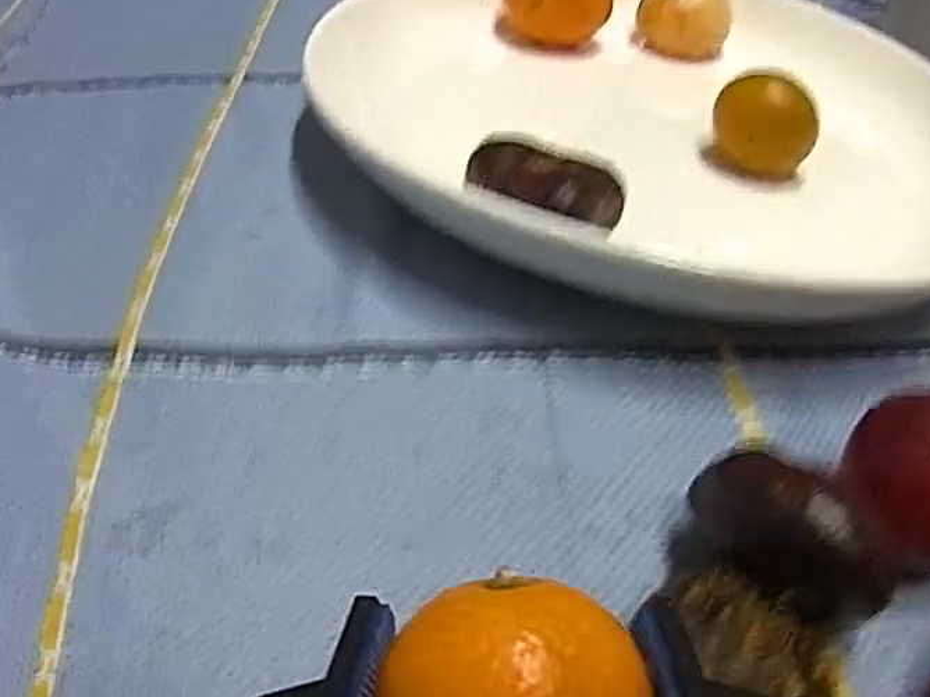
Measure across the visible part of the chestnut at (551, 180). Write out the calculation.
Actual span: about 4.3 cm
Opposite edges: (471, 154), (624, 204)
Apparent span = sqrt((624 - 471)^2 + (204 - 154)^2) = 161 px
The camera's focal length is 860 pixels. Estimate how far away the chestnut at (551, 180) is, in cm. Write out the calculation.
Distance = focal length * actual span / apparent span = 860 * 4.3 / 161 = 23.0 cm
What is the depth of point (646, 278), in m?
0.197
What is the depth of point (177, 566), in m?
0.166
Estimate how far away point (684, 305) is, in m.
0.208
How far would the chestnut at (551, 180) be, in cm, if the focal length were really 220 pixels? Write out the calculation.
Distance = focal length * actual span / apparent span = 220 * 4.3 / 161 = 5.9 cm
